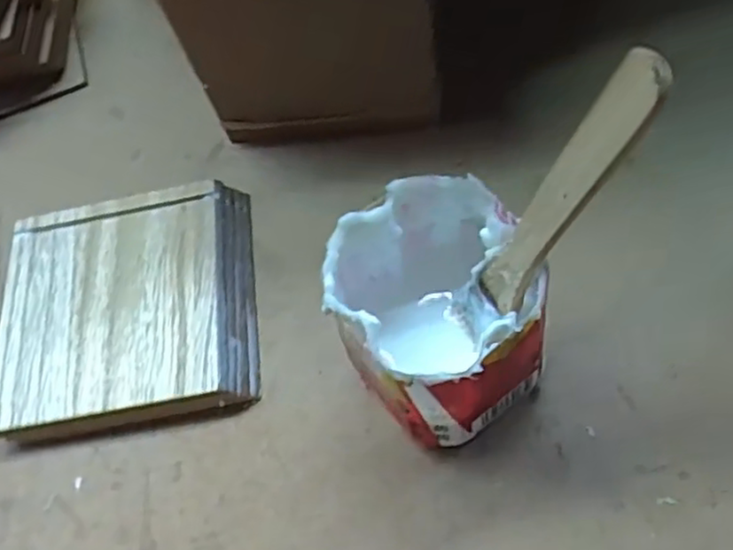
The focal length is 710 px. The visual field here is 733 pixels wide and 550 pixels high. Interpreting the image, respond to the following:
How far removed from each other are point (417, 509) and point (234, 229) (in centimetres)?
15.3

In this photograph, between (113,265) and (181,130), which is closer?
(113,265)

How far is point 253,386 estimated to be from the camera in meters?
0.300

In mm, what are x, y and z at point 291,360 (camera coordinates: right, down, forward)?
(-33, 37, 307)

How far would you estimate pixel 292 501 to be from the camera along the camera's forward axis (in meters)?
0.277

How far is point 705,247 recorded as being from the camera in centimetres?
29.4

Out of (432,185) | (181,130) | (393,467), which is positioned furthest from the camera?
(181,130)

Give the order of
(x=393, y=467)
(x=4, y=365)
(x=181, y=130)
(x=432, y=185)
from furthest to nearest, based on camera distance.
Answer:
(x=181, y=130) > (x=4, y=365) > (x=393, y=467) > (x=432, y=185)

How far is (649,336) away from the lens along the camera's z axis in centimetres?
28.3

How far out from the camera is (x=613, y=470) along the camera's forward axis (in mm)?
260

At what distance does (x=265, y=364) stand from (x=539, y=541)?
0.132 m

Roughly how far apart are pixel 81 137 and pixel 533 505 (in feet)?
1.000

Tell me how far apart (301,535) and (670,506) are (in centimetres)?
13.5

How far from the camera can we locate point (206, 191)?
1.114ft

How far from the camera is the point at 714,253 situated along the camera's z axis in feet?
0.959

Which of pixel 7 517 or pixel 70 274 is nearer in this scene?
pixel 7 517

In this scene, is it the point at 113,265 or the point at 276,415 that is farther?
the point at 113,265

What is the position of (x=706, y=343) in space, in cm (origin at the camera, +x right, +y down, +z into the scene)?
(13.2, 2.7, 27.6)

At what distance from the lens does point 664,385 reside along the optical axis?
27.1 centimetres

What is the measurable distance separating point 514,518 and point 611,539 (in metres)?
0.034

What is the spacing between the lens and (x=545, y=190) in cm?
20.8

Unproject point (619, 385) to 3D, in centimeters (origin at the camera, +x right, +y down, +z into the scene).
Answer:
(9.9, 4.3, 27.6)
